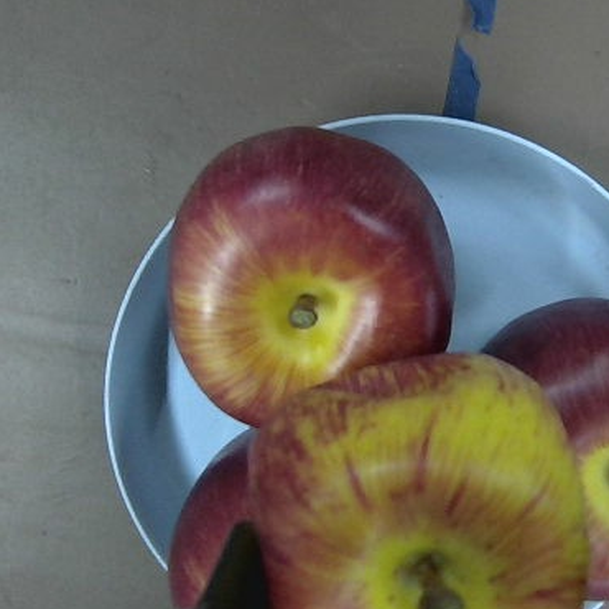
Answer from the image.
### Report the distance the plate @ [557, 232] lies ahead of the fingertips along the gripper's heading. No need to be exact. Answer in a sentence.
Projected onto the approach axis, the distance from the fingertips to the plate @ [557, 232] comes to 0.09 m.

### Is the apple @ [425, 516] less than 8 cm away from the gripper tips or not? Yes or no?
yes

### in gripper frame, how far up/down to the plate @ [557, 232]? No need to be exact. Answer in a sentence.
In the tool frame, the vertical correction needed to align with the plate @ [557, 232] is 0.06 m up.

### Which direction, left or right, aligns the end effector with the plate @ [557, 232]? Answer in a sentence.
The plate @ [557, 232] is positioned to the gripper's right.

